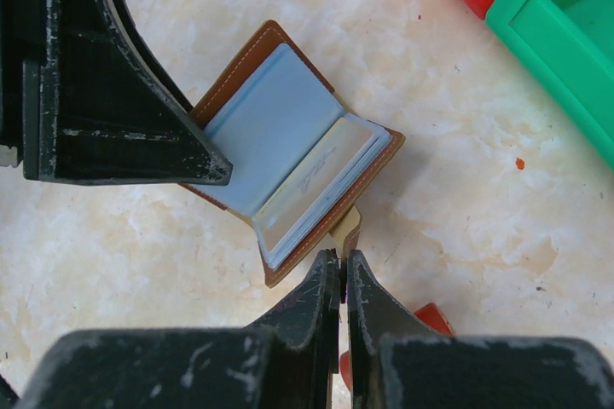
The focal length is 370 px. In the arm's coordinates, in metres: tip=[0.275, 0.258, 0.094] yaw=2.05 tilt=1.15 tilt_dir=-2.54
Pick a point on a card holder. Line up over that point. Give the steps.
Card holder: pixel (338, 223)
Where the gripper would land: (381, 274)
Gap right in the picture ≈ -0.012 m
Gap up in the picture ≈ 0.022 m
Picture right, in the arm's axes = (cos(yaw), sin(yaw)) = (cos(2.05), sin(2.05)) = (-0.461, 0.887)
Picture up, in the arm's axes = (-sin(yaw), cos(yaw)) = (-0.887, -0.461)
Move = gap right × picture right + gap up × picture up = -0.012 × (-0.461, 0.887) + 0.022 × (-0.887, -0.461) = (-0.014, -0.021) m
Goal = tip + move = (0.275, 0.258) + (-0.014, -0.021) = (0.261, 0.237) m
Length of the move = √((-0.014)² + (-0.021)²) = 0.025 m
Lined up before moving (within 0.02 m)? 0.025 ≥ 0.02, so no
